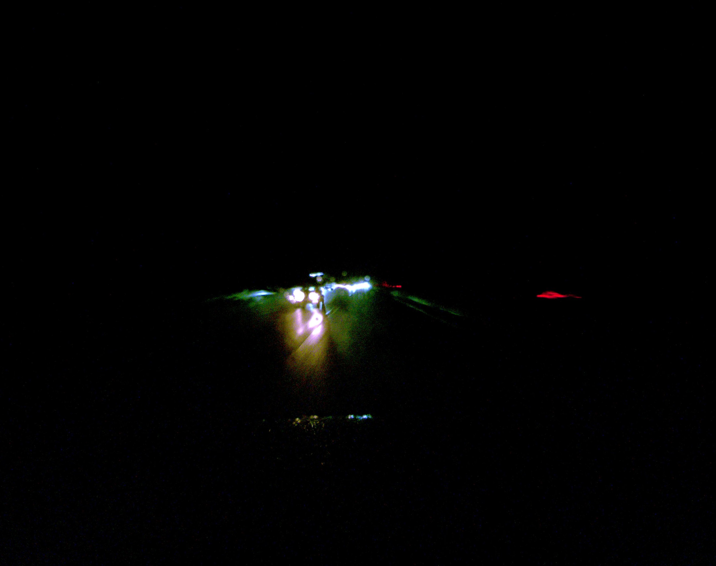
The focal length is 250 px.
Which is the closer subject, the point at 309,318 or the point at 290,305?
the point at 309,318

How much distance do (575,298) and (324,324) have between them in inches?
782

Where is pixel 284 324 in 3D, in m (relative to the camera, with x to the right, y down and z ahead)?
(-3.18, 1.64, 10.67)

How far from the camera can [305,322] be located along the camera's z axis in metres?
11.1

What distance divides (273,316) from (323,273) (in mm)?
30066

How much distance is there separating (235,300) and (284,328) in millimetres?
18100

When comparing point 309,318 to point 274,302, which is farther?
point 274,302

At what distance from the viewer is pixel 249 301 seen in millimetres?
27738

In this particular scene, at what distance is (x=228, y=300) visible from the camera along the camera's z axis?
27.4 meters

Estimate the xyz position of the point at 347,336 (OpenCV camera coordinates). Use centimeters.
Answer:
(-36, 160, 799)

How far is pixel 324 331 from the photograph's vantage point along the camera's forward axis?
8899mm

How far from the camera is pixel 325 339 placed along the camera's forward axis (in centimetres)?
760

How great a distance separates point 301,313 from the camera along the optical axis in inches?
570

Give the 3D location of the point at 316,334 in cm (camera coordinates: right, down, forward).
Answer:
(-144, 163, 847)

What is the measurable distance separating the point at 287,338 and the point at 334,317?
464 cm

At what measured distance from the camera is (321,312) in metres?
14.7

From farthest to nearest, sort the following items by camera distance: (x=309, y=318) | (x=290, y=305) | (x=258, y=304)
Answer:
(x=258, y=304) → (x=290, y=305) → (x=309, y=318)

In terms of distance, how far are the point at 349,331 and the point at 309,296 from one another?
392 inches

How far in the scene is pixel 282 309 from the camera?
56.1 ft

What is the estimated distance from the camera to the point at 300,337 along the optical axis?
8.01 metres

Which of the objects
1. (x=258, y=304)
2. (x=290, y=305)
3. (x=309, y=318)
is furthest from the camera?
(x=258, y=304)

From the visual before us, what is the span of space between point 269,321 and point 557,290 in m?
49.8

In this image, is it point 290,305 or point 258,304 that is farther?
point 258,304
